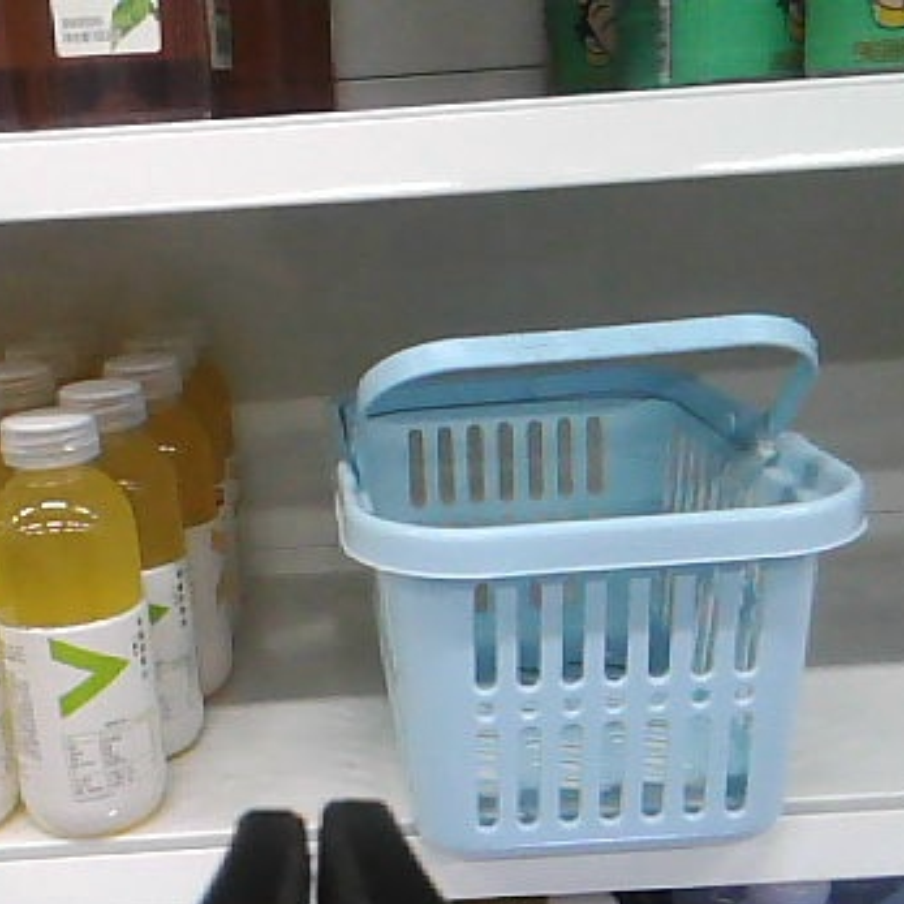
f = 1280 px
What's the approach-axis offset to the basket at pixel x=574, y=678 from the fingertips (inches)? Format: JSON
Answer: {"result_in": 13.5}
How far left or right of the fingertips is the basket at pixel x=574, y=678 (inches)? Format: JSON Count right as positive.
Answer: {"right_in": 4.2}
